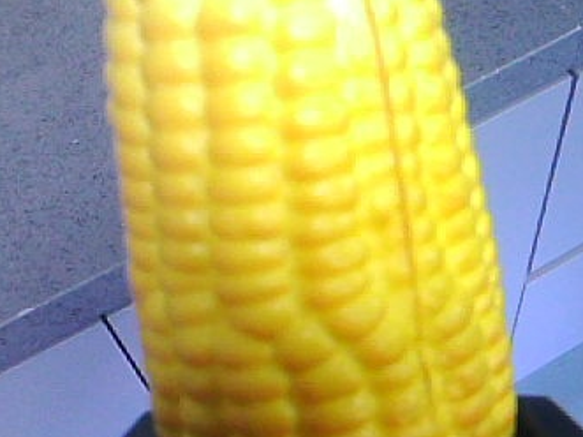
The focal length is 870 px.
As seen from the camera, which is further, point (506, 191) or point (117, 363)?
point (506, 191)

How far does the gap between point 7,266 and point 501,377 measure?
0.447 metres

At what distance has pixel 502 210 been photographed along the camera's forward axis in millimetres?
751

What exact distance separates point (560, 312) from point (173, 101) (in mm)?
994

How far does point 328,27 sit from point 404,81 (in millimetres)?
10

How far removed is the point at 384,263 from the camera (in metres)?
0.088

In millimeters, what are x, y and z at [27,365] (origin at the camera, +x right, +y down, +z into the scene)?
(-156, 88, 527)

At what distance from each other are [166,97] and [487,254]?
0.040m

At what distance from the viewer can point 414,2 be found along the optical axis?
92mm

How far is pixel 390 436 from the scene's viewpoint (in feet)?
0.295

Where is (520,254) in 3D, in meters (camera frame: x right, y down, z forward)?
(0.221, 0.035, 0.828)

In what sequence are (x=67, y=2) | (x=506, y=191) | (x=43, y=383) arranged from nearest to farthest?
1. (x=43, y=383)
2. (x=67, y=2)
3. (x=506, y=191)

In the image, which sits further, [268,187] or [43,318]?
[43,318]

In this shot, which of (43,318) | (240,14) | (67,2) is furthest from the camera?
(67,2)

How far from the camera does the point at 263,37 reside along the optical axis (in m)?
0.084

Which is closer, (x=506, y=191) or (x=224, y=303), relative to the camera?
(x=224, y=303)

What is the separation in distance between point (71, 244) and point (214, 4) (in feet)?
1.461

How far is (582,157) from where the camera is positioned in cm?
73.6

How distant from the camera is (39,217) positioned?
524 millimetres

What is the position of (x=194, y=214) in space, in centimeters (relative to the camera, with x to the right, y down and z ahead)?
(-1.0, 0.0, 8.7)

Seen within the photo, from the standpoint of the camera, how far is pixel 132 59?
0.292ft

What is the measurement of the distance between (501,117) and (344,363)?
0.562 metres

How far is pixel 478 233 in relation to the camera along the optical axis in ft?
0.319
